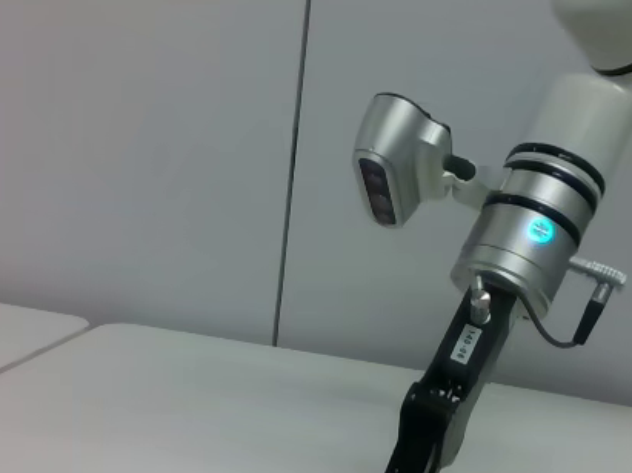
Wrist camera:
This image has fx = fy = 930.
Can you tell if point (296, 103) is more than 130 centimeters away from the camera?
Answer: No.
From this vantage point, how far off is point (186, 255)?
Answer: Roughly 90.3 centimeters.
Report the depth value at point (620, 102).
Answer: Roughly 53.6 centimeters.
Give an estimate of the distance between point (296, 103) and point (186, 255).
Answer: Roughly 18.1 centimeters.
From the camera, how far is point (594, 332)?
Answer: Roughly 83.3 centimeters.
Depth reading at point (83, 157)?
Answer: Roughly 91.1 centimeters.
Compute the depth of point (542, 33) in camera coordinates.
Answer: Roughly 81.1 centimeters.
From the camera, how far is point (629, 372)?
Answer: Roughly 83.1 centimeters.
